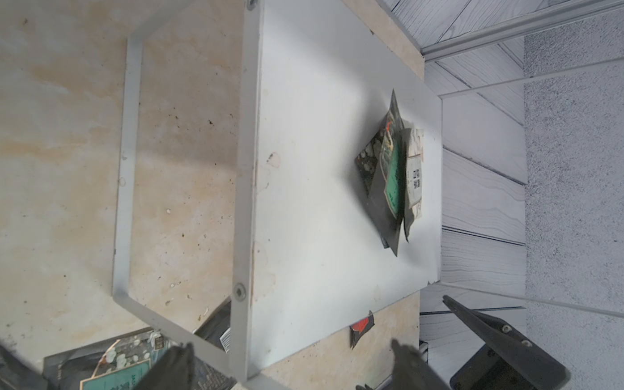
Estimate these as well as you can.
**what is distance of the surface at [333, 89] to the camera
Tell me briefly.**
Looking through the camera, the surface at [333, 89] is about 0.182 meters away.

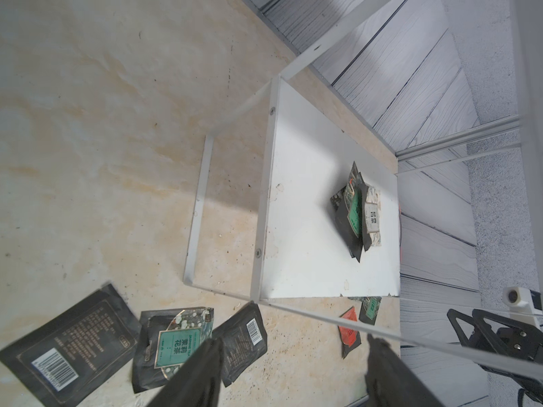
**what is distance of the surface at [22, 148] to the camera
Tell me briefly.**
Looking through the camera, the surface at [22, 148] is about 0.230 meters away.

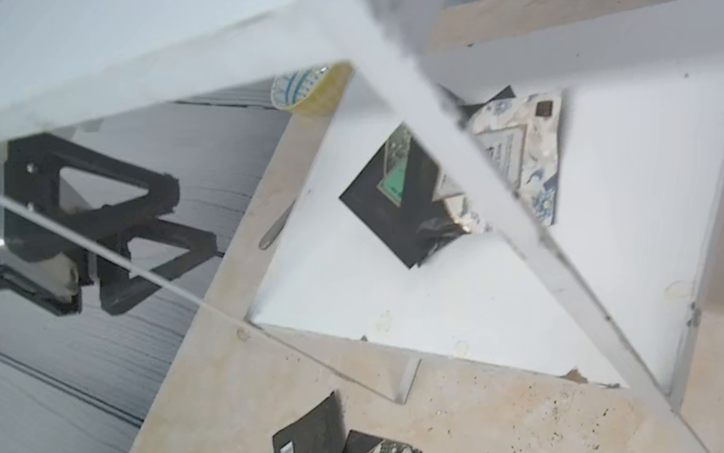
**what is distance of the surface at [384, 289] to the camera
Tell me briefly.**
Looking through the camera, the surface at [384, 289] is about 0.310 meters away.

